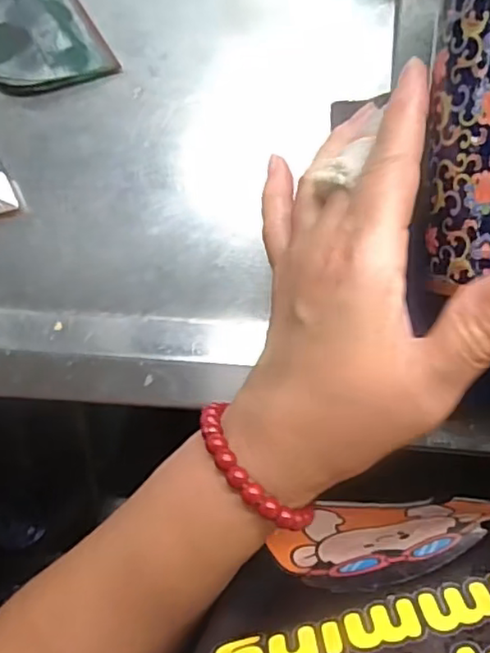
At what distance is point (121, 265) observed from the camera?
32.8cm

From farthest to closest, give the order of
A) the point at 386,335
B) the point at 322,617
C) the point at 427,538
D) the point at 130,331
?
the point at 130,331 > the point at 427,538 > the point at 322,617 > the point at 386,335

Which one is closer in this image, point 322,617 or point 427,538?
point 322,617

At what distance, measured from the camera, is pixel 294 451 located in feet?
0.685

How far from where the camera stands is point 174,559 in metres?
0.233

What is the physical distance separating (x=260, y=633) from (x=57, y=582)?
0.288 feet

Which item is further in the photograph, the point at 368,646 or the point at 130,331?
the point at 130,331

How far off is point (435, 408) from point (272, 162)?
142 mm

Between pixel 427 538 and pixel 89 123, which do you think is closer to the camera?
pixel 427 538

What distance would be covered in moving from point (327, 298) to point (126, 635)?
0.154m

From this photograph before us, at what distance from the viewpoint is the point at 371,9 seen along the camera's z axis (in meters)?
0.325

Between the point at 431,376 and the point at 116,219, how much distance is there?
7.90 inches

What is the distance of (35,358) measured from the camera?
32.2 cm

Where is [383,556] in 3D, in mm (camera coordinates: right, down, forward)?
(61, 101, 261)

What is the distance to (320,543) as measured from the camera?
293 mm

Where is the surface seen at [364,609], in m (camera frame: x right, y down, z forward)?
(0.043, 0.102, 0.217)

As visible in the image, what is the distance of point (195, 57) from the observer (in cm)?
33.4

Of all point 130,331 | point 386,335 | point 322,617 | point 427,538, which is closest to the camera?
point 386,335

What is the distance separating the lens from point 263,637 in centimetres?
21.8

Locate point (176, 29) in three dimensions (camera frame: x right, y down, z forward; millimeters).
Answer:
(-34, -152, 337)

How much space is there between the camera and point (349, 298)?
202 millimetres

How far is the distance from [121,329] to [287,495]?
14.1cm

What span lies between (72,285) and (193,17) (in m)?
0.152
